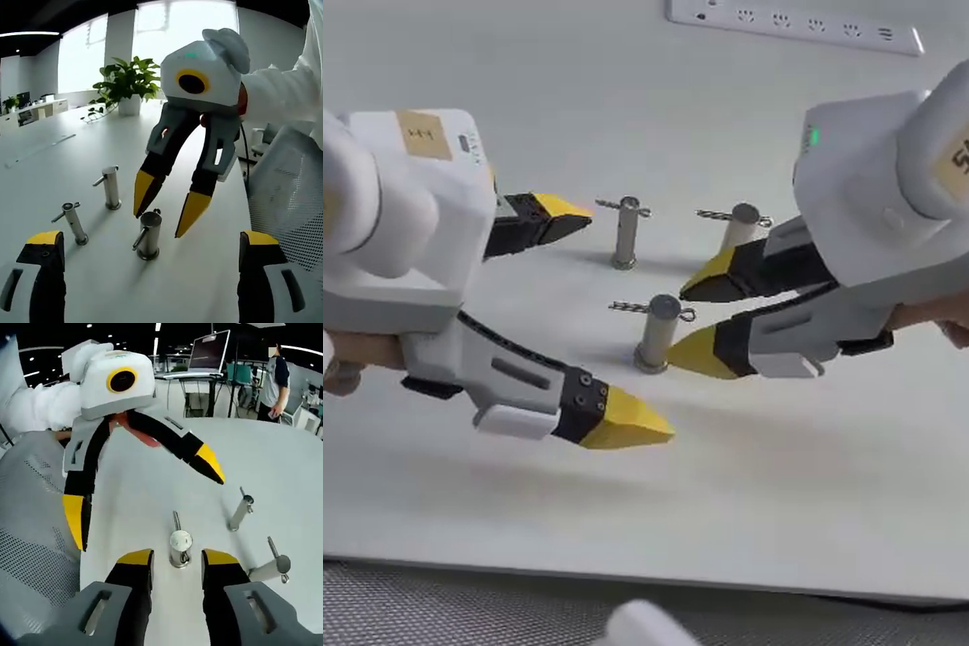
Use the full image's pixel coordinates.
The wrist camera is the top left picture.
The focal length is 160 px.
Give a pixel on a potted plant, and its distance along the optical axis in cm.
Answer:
(128,78), 74.7 cm

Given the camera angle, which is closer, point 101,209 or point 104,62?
point 101,209

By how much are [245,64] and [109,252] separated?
0.240 m

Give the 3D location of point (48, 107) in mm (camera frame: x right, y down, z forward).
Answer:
(-2244, -1129, 2380)

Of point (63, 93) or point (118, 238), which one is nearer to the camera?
point (118, 238)

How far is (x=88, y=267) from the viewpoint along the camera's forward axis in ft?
0.429

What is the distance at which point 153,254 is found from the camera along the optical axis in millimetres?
156

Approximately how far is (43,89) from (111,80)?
168.79 inches

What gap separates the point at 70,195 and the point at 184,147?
343mm

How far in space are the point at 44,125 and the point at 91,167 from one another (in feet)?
2.107

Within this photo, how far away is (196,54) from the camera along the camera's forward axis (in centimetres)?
9.8

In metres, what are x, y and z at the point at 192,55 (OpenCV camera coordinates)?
(0.026, -0.082, 0.099)

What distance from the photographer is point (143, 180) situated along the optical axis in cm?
15.5

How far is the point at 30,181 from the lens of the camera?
242 millimetres

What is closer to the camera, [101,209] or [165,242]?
[165,242]

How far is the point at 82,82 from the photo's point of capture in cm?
279.3

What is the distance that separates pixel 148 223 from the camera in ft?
0.428

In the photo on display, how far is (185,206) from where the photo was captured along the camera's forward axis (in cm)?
13.7
